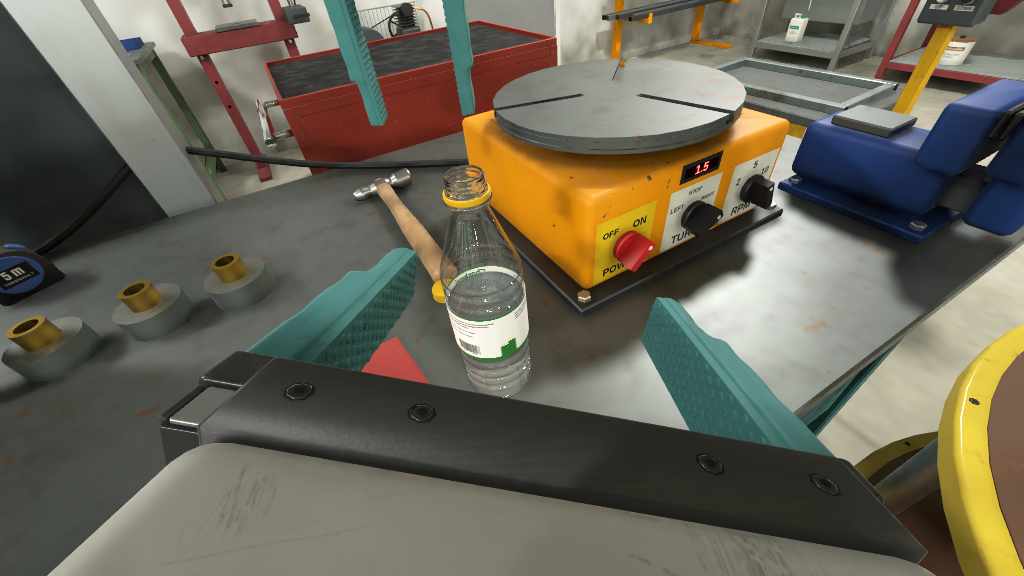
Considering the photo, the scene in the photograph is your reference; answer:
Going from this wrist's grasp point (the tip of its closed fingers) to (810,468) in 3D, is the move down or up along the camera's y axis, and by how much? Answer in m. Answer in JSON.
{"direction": "down", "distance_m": 0.029}

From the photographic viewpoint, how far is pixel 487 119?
555 mm

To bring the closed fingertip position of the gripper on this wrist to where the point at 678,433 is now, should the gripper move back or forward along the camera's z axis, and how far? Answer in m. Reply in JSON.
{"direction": "back", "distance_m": 0.111}

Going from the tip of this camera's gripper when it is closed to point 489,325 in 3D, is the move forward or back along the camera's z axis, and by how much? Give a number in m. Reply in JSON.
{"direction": "forward", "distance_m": 0.112}

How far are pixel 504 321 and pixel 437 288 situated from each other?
0.646 feet

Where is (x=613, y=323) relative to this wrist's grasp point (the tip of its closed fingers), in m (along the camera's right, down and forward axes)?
(0.100, 0.034, 0.242)

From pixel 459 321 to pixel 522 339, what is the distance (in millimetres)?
58

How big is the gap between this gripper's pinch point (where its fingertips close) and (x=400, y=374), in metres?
0.261

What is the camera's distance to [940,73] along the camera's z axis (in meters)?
2.911

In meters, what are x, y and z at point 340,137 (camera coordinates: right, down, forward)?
(-0.386, -0.339, 0.891)

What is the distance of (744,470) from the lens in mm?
69

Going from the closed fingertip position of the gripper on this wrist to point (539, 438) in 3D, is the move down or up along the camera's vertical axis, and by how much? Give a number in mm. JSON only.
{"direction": "down", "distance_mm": 21}

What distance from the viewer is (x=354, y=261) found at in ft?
1.818

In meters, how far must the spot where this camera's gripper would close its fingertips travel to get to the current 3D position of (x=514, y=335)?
0.136

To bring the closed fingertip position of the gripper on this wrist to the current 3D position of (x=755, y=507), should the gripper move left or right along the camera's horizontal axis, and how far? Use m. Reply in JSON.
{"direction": "right", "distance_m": 0.028}

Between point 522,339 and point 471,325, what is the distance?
52 millimetres

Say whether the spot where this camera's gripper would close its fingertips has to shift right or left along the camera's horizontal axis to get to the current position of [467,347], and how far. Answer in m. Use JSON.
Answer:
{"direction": "left", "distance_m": 0.046}

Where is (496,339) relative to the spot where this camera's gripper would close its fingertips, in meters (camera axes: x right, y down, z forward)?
(-0.022, 0.036, 0.123)

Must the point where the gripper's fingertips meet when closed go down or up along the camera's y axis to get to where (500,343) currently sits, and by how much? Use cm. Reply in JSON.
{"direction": "down", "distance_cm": 4.0}

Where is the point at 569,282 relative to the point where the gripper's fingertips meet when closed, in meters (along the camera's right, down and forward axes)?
(0.058, -0.011, 0.279)
